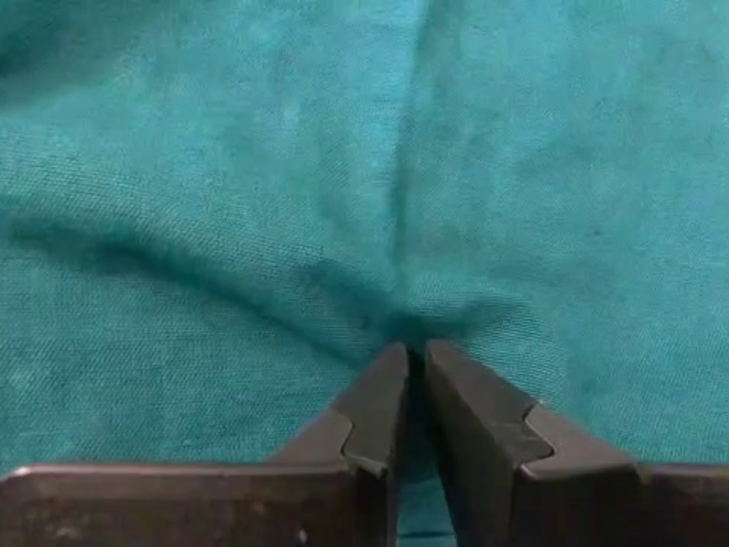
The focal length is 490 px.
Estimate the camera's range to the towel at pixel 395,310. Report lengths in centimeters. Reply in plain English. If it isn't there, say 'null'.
It's 11.2 centimeters away.
